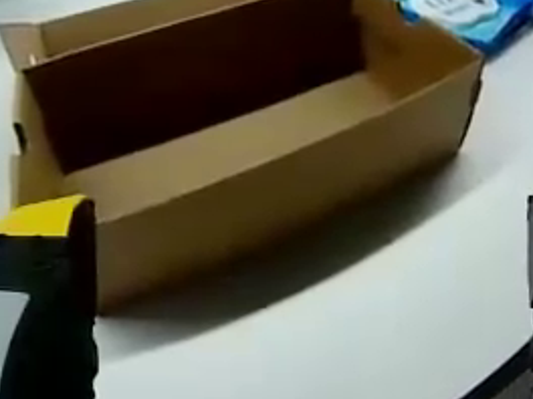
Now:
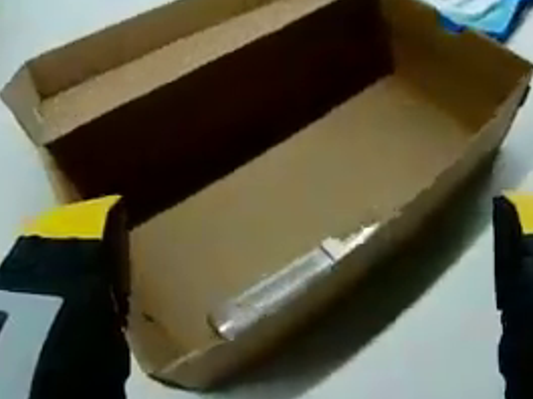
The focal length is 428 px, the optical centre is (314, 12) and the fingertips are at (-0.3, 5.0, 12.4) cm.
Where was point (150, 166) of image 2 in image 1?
[120, 115]
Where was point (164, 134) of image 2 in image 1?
[131, 84]
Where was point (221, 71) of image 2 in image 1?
[192, 38]
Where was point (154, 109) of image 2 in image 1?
[124, 62]
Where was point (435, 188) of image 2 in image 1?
[359, 161]
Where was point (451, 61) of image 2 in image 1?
[407, 51]
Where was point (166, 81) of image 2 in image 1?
[134, 35]
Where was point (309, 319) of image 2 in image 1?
[216, 258]
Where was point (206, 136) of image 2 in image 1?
[172, 94]
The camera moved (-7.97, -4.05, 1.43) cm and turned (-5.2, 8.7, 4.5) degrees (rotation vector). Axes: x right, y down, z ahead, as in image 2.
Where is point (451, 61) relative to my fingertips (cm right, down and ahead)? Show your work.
Match in image 1: (407, 51)
Lens distortion: small
Corrected for the turn = (407, 51) rotated by (5.2, -8.7, -4.5) degrees = (342, 7)
Parallax in x = 342 - 451 = -109 px
Pixels from centre = 342 - 314 = 28 px
Depth = (focal length * move right - pixels from centre * move ahead) / parallax = (428 * (-7.97) - 28 * 1.43) / (-109) = (-3411.16 - 40.04) / (-109) = -3451.2 / (-109) = 31.7 cm
Right of the camera ~ 10.6 cm
Down from the camera ~ 3.8 cm
From the fingertips = (right, down, depth) - fingertips = (10.6, 3.8, 31.7) - (-0.3, 5.0, 12.4) = (10.9, -1.2, 19.3) cm
If I closed now, would that point be between the fingertips? no
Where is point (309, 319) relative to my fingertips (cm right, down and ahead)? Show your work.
Match in image 1: (216, 258)
Lens distortion: too large to triangulate
Estimated depth ~ 19.6 cm
Right of the camera ~ -0.3 cm
Down from the camera ~ 17.4 cm
From the fingertips = (right, down, depth) - fingertips = (-0.3, 17.4, 19.6) - (-0.3, 5.0, 12.4) = (0.0, 12.4, 7.2) cm
If I closed now, would that point be between the fingertips? no
